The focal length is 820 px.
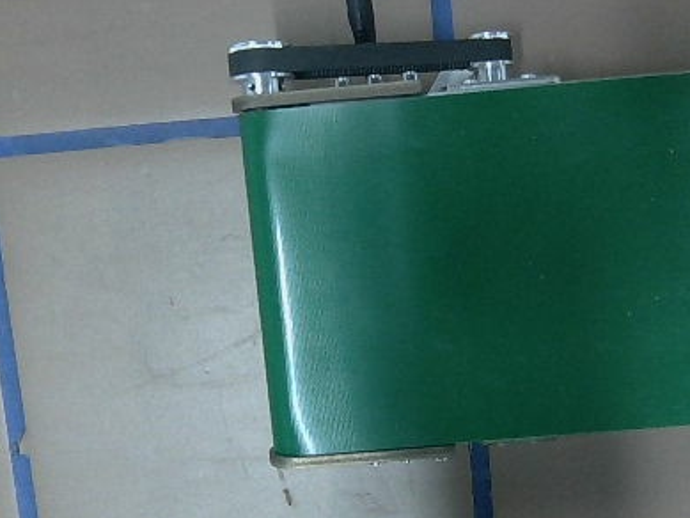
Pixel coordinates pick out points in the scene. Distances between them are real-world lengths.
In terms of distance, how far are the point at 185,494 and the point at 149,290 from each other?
4.31 inches

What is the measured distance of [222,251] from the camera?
42.3cm

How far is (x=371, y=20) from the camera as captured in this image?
0.40 m

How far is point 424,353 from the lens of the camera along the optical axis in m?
0.35

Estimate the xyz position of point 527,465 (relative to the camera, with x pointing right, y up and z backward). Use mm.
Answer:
(96, -108, -423)

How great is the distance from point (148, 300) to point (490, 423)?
0.19m

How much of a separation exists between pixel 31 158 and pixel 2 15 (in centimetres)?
7.1

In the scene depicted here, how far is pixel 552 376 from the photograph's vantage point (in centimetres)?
34.6

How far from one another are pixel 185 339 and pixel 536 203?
195 millimetres

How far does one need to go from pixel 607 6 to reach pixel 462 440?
0.22 m

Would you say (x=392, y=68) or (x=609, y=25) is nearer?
(x=392, y=68)

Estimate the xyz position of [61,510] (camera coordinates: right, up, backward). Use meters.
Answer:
(-0.150, -0.133, -0.442)

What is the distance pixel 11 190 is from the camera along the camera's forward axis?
1.404ft

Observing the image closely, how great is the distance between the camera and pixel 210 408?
432 mm

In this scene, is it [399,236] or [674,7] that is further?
[674,7]

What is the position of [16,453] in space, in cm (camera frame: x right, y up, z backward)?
(-17.2, -10.2, -44.1)

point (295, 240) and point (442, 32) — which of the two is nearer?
point (295, 240)

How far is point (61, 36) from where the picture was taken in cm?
41.9

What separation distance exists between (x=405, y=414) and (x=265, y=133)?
0.434 feet

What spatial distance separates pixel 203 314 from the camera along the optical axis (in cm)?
42.7

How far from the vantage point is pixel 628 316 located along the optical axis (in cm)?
34.2
